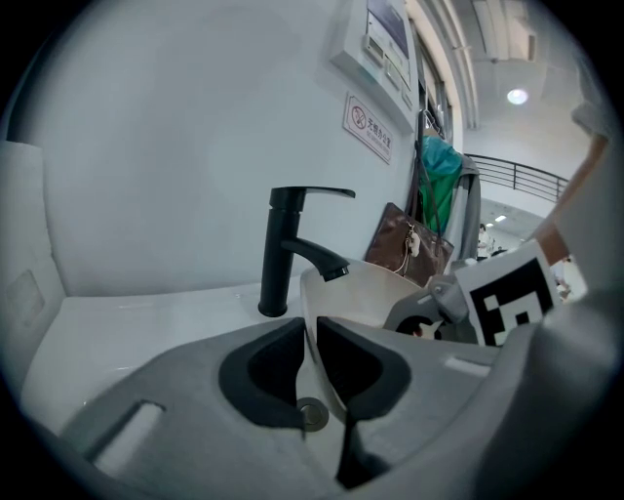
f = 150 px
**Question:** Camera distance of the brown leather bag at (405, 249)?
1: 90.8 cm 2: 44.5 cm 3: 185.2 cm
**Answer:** 2

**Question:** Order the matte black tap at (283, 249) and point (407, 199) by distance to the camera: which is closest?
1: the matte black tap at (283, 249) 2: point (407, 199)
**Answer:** 1

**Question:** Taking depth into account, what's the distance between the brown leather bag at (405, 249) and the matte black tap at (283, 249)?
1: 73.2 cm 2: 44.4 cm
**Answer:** 2

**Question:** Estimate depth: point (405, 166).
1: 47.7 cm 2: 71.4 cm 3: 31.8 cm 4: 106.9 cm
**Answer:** 1

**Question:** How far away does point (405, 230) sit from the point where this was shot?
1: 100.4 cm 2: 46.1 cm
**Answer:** 2

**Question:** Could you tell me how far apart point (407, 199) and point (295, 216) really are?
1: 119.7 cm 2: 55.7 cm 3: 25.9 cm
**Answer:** 2

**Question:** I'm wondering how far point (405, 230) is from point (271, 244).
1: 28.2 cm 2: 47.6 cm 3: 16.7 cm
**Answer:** 2

